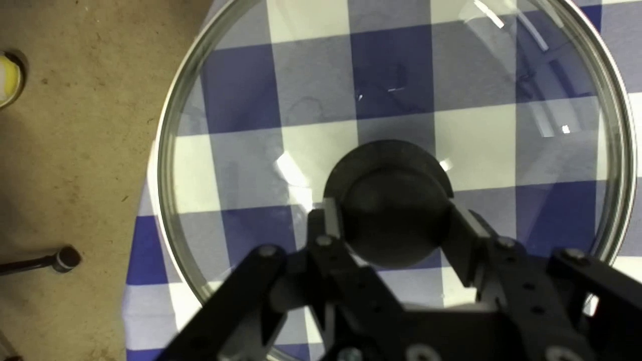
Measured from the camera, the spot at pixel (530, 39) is 0.182 metres away.
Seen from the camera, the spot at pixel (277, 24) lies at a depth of 0.190 metres.
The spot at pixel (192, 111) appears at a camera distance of 0.202 metres.
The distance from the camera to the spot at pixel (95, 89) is 0.957 metres.
